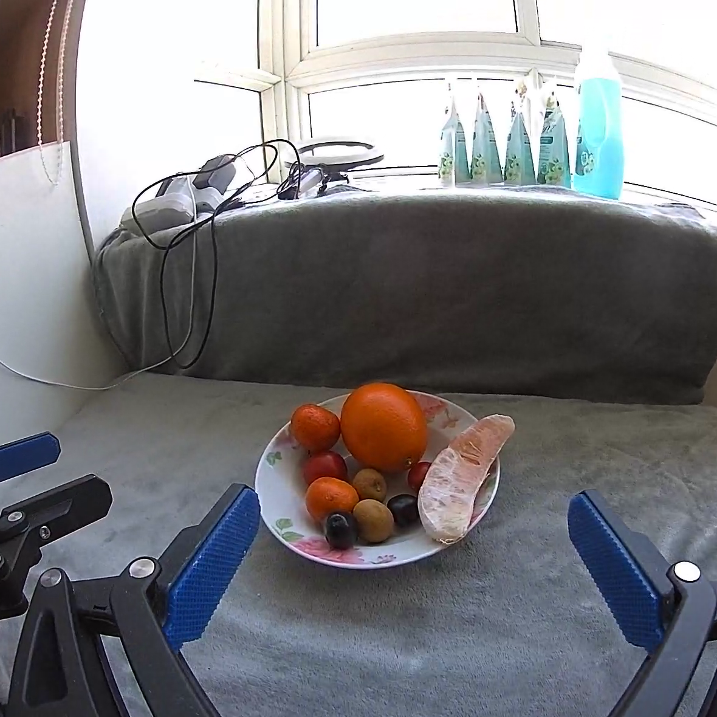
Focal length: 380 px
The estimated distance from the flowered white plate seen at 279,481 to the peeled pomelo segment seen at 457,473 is 13 cm.
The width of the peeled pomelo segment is 4 cm.
